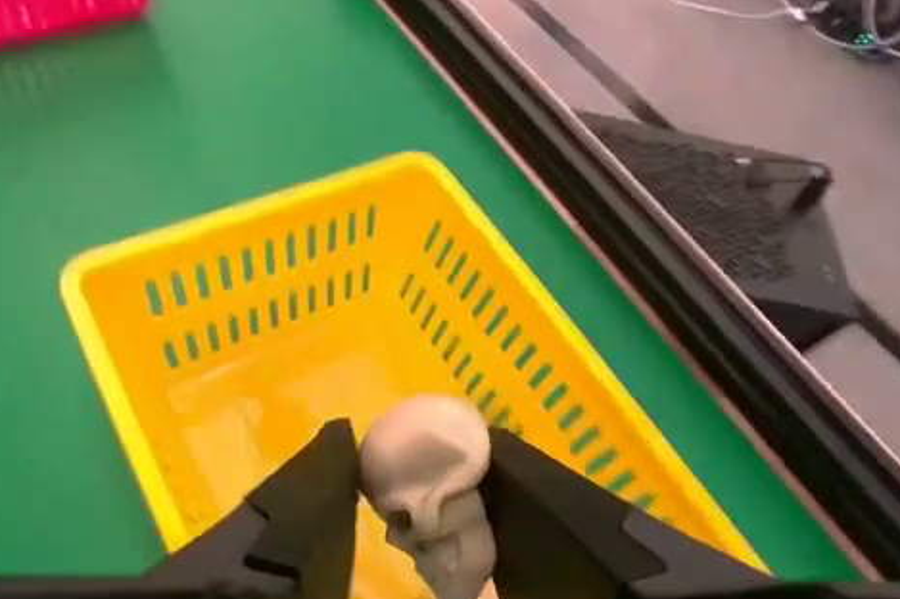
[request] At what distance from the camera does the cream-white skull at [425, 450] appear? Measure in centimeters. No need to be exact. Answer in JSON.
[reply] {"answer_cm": 9}
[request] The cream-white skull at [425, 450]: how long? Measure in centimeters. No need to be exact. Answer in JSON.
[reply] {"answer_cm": 3}
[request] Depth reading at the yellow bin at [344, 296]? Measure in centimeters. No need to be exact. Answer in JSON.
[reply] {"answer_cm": 22}
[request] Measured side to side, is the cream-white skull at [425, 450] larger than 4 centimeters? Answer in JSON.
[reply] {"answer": false}
